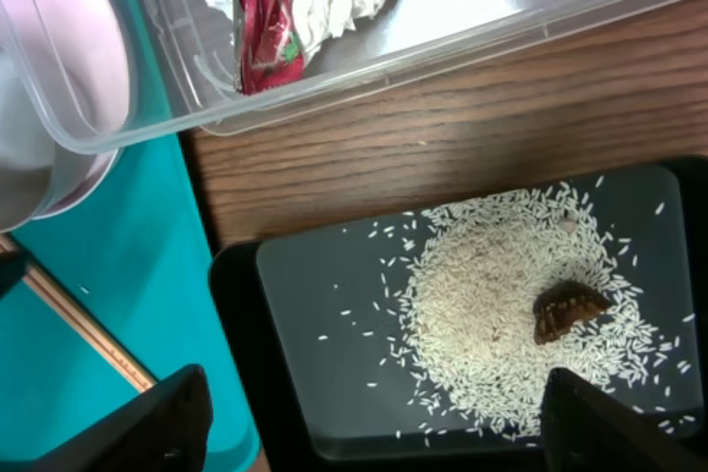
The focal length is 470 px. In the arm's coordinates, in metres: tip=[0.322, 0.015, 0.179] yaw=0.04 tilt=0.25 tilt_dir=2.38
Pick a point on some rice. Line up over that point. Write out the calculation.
Rice: pixel (501, 251)
Going straight down, the gripper lands at: (431, 201)
Error right in the image ≈ 0.041 m
Error up in the image ≈ -0.027 m
Image right, in the arm's axes = (cos(yaw), sin(yaw)) = (cos(0.04), sin(0.04)) = (0.999, 0.040)
Image up, in the arm's axes = (-sin(yaw), cos(yaw)) = (-0.040, 0.999)
Move = error right · image right + error up · image up = 0.041 · (0.999, 0.040) + (-0.027) · (-0.040, 0.999) = (0.042, -0.025) m
Goal = tip + move = (0.322, 0.015) + (0.042, -0.025) = (0.364, -0.010) m
Distance to move = √(0.042² + (-0.025)²) = 0.049 m
Already lined up (within 0.02 m)? 0.049 ≥ 0.02, so no
